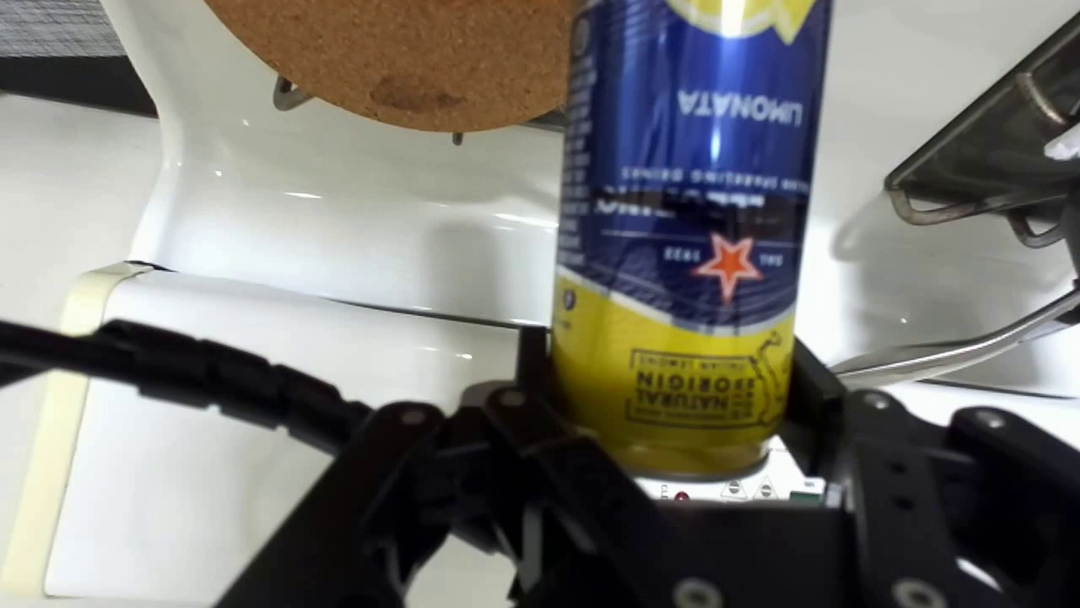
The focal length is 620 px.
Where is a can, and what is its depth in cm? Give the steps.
Position in the image: (695, 70)
Opposite edges: (559, 225), (801, 242)
Apparent size = √((801 − 559)² + (242 − 225)²) = 243 px
Actual size ≈ 5.1 cm
Depth = focal length × actual size ÷ apparent size = 620 × 5.1 ÷ 243 = 13.0 cm
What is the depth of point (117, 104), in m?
0.629
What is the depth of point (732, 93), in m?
0.119
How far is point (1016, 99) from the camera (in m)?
0.332
